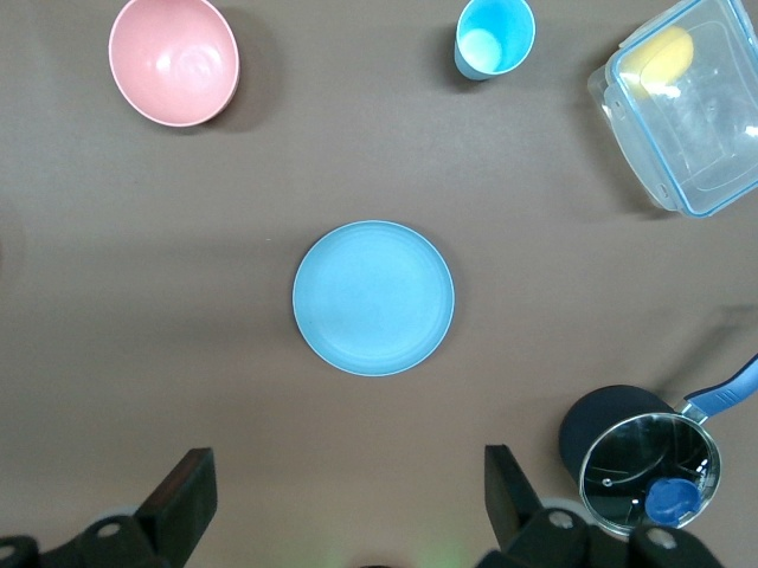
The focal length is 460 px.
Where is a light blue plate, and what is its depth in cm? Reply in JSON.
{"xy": [372, 295], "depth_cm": 58.5}
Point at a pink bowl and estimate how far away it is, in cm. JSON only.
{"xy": [172, 47], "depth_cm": 51.4}
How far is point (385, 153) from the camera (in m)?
0.552
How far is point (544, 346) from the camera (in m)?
0.604
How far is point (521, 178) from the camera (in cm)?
55.7
